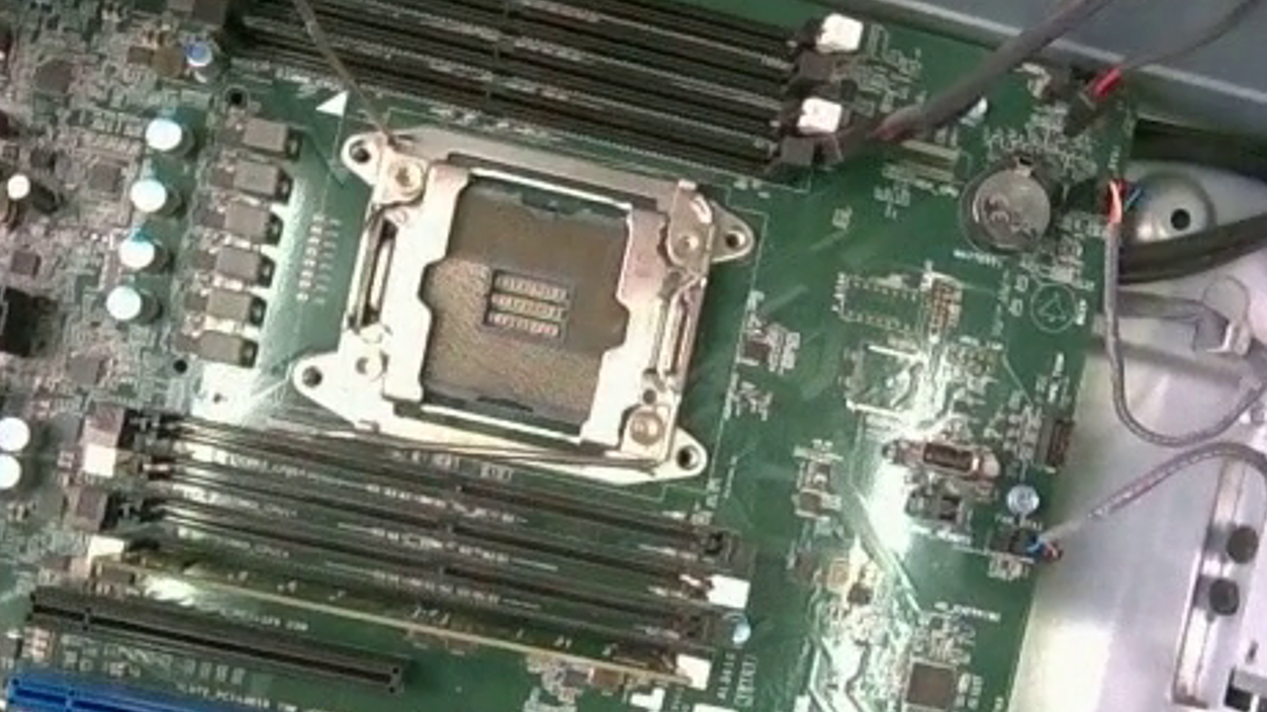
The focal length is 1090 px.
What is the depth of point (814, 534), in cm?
27.5
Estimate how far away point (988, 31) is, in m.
0.27
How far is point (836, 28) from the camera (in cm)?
25.4
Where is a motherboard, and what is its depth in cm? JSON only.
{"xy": [443, 435], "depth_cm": 26.7}
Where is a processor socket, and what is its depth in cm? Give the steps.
Pixel: (523, 312)
Opposite edges: (355, 271), (694, 343)
Apparent size = √((694 − 355)² + (343 − 271)²) = 347 px
Physical size ≈ 8.4 cm
Depth = focal length × physical size / apparent size = 1090 × 8.4 / 347 = 26.4 cm
